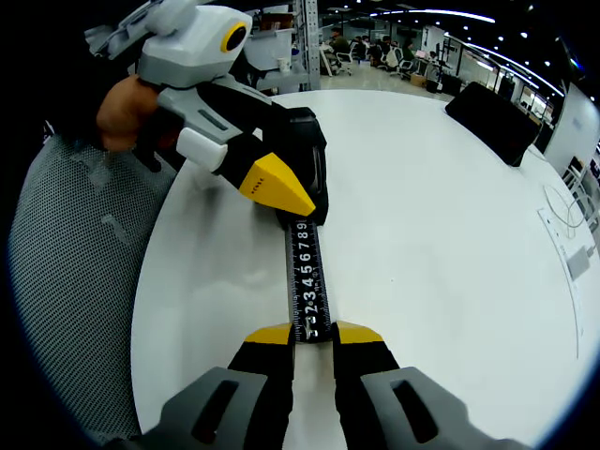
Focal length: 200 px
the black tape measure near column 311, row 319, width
0.024 m
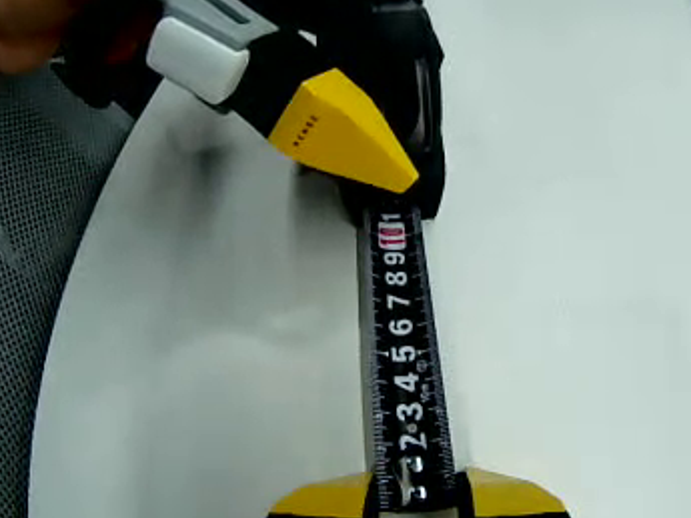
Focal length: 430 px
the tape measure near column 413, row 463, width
0.024 m
